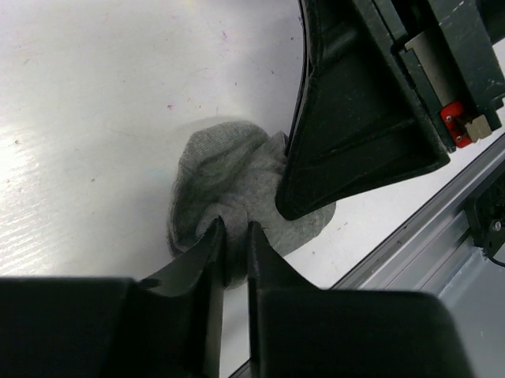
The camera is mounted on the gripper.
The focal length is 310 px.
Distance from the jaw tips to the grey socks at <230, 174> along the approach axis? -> roughly 1.4 in
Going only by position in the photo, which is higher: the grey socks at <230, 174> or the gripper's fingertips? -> the grey socks at <230, 174>
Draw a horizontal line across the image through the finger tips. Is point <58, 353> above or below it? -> below
